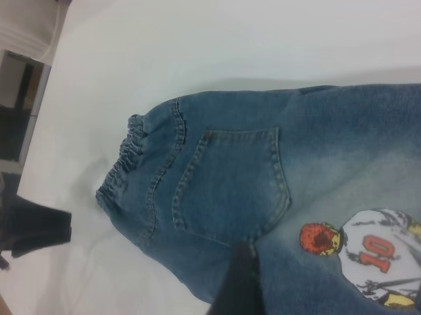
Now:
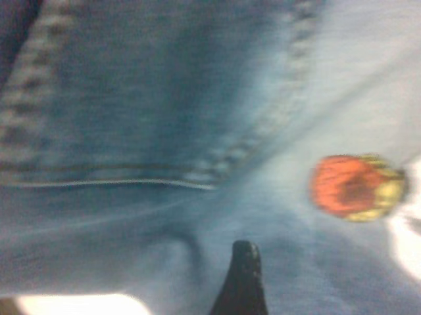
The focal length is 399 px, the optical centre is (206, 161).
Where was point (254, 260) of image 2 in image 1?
on the gripper
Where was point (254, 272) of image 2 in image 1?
on the gripper
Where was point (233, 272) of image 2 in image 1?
on the gripper
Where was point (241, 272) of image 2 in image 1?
on the gripper
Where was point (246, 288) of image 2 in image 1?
on the gripper
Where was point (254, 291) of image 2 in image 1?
on the gripper
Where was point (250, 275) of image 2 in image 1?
on the gripper
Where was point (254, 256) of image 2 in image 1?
on the gripper
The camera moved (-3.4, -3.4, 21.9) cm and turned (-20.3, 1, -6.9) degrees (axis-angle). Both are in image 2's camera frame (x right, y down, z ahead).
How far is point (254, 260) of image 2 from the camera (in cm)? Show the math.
In image 1: it moves with the camera, so can't triangulate
Depth ≈ 10.9 cm
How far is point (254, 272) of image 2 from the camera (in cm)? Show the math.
In image 1: it moves with the camera, so can't triangulate
Depth ≈ 10.3 cm
